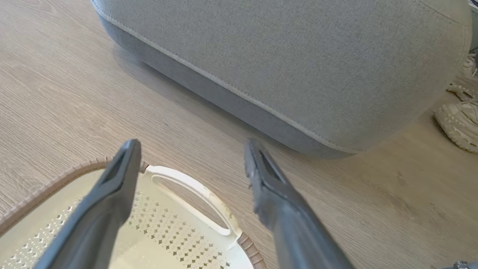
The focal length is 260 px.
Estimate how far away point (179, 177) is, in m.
0.253
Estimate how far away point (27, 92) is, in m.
0.464
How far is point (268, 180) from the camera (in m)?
0.085
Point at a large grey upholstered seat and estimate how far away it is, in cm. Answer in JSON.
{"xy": [308, 26], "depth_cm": 32.4}
